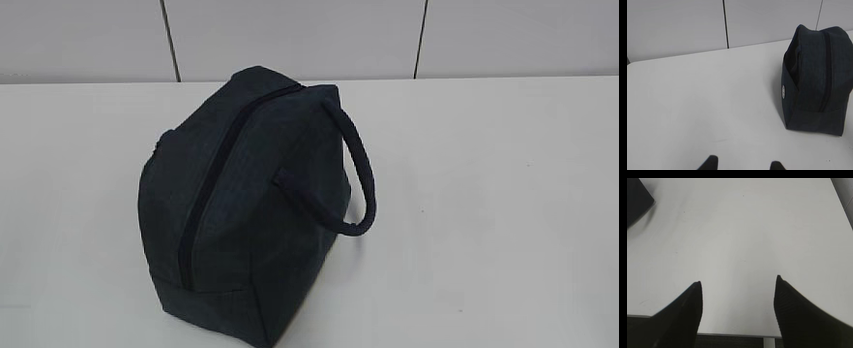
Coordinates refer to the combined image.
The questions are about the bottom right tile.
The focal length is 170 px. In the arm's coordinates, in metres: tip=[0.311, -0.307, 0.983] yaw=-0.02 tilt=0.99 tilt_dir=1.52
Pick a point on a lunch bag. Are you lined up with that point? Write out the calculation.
Lunch bag: pixel (635, 201)
Spot straight below the gripper: (732, 338)
Offset right in the picture ≈ -0.240 m
Offset up in the picture ≈ 0.306 m
Picture right, in the arm's axes = (cos(yaw), sin(yaw)) = (cos(-0.02), sin(-0.02)) = (1.000, -0.020)
Picture up, in the arm's axes = (-sin(yaw), cos(yaw)) = (0.020, 1.000)
Move = offset right × picture right + offset up × picture up = -0.240 × (1.000, -0.020) + 0.306 × (0.020, 1.000) = (-0.234, 0.311) m
Target = tip + move = (0.311, -0.307) + (-0.234, 0.311) = (0.077, 0.004) m
Length of the move = √((-0.234)² + 0.311²) = 0.389 m
Lined up (within 0.02 m)? 0.389 ≥ 0.02, so no
